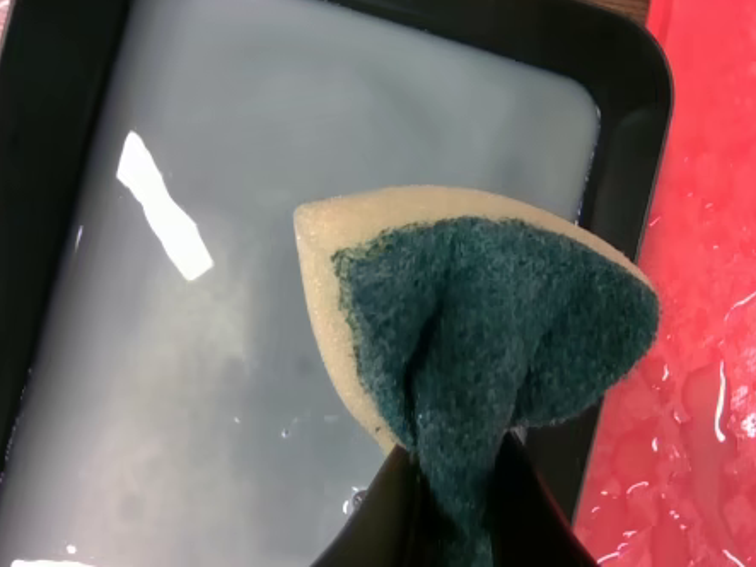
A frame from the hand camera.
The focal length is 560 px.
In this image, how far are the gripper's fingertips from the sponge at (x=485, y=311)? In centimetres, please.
About 3.2 centimetres.
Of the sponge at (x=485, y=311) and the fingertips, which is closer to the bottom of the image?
The fingertips.
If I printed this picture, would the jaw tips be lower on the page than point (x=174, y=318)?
Yes.
